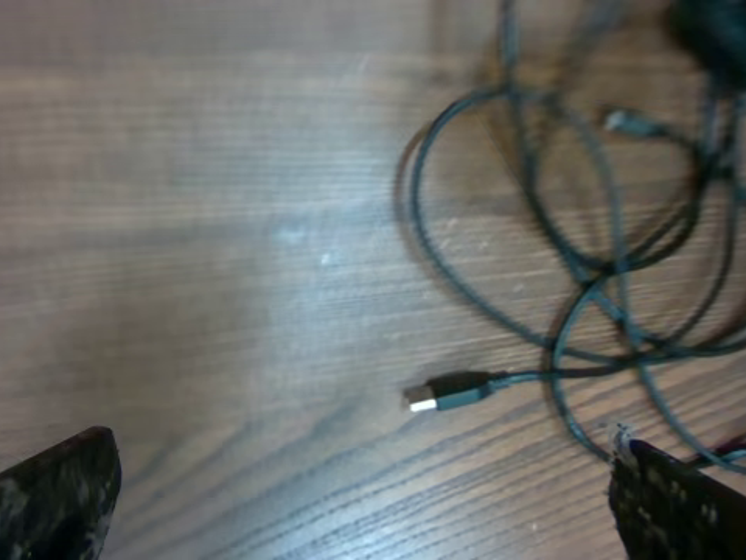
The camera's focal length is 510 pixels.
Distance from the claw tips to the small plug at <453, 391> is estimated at 16.0 cm.
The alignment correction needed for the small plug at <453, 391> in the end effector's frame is 4.0 cm to the right and 8.6 cm down.
